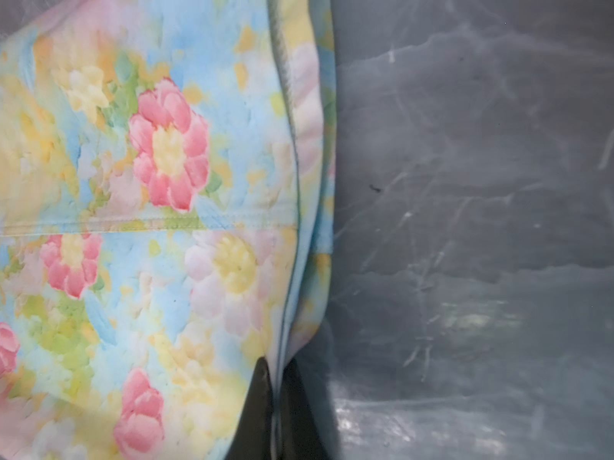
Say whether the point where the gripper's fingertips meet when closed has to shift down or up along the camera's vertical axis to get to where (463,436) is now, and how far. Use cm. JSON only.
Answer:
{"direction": "down", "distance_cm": 2.1}

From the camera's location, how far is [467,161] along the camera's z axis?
98mm

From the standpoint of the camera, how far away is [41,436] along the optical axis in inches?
5.16

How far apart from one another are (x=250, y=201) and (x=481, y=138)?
0.085 metres

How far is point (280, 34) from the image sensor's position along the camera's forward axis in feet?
0.320

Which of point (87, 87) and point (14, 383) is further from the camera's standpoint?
point (14, 383)

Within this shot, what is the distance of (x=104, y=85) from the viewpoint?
11.0 cm

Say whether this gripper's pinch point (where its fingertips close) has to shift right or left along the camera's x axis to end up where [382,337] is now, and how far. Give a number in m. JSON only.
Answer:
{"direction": "right", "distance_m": 0.040}

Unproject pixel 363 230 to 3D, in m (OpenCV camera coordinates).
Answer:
(0.022, 0.000, 0.106)

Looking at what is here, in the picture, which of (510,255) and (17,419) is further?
(17,419)

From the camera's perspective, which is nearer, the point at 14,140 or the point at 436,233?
the point at 436,233

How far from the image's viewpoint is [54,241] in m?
0.128

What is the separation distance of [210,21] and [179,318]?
4.64 inches

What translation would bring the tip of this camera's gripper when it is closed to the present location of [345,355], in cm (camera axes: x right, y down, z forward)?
(2.6, -0.1, 1.4)

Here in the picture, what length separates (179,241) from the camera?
109mm

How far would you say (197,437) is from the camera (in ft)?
0.377

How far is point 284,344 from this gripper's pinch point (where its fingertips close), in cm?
0.9

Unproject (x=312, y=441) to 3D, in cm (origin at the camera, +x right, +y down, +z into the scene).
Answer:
(0.1, 4.6, 6.1)

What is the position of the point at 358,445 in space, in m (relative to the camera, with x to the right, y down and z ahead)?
(0.020, 0.082, 0.110)

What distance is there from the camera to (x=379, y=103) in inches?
4.04

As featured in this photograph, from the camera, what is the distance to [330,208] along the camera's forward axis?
0.105 m

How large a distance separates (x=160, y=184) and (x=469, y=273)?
12.7 cm

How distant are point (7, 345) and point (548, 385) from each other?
27.0 cm

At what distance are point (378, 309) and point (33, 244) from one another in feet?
0.625
